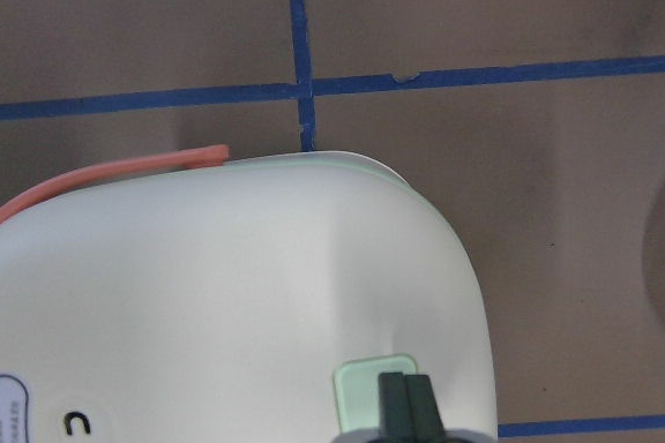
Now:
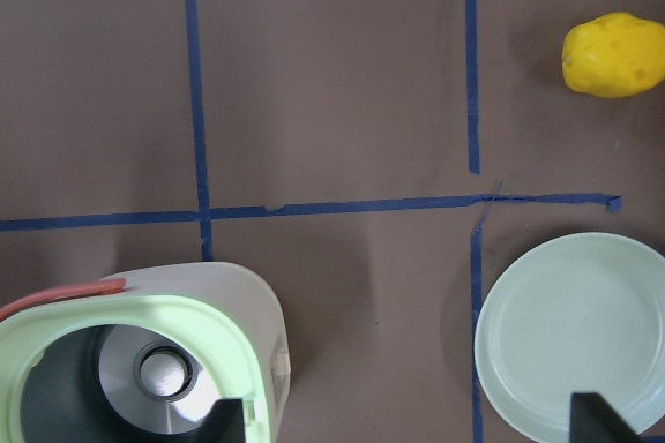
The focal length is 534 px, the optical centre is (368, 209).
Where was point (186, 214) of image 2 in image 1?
[277, 87]
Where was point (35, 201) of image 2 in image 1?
[56, 73]
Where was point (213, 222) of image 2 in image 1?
[316, 99]
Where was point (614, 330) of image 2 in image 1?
out of view
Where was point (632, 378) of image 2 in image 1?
out of view
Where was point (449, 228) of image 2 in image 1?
[664, 104]
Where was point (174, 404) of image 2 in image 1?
hidden
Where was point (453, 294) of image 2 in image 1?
[663, 201]
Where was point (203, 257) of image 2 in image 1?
[303, 150]
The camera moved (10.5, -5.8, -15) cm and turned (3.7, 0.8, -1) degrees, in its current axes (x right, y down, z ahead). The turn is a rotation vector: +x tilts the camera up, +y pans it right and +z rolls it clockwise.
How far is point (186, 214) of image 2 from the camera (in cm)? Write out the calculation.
Same point in image 1: (277, 87)
Lens distortion: small
Corrected for the turn = (277, 87) rotated by (-3.7, -0.8, 1) degrees = (272, 121)
Parallax in y = 121 - 214 = -93 px
Pixels from centre = 121 - 209 = -88 px
Depth = (focal length * move down - pixels from centre * move ahead) / parallax = (534 * (-5.8) - (-88) * (-15)) / (-93) = (-3097.2 - 1320) / (-93) = -4417.2 / (-93) = 47.5 cm
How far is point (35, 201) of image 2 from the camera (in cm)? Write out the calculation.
Same point in image 1: (56, 73)
Lens distortion: small
Corrected for the turn = (56, 73) rotated by (-3.7, -0.8, 1) degrees = (53, 103)
Parallax in y = 103 - 201 = -98 px
Pixels from centre = 103 - 209 = -106 px
Depth = (focal length * move down - pixels from centre * move ahead) / parallax = (534 * (-5.8) - (-106) * (-15)) / (-98) = (-3097.2 - 1590) / (-98) = -4687.2 / (-98) = 47.8 cm
